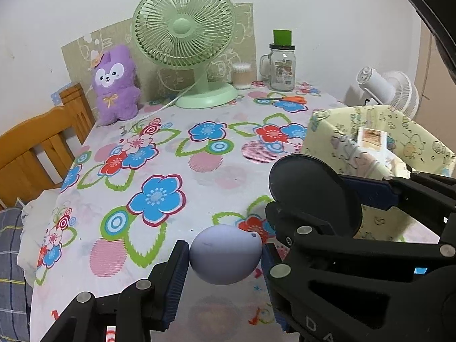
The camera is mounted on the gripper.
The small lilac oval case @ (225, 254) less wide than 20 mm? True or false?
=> False.
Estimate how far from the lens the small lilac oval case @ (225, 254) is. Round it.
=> 4 in.
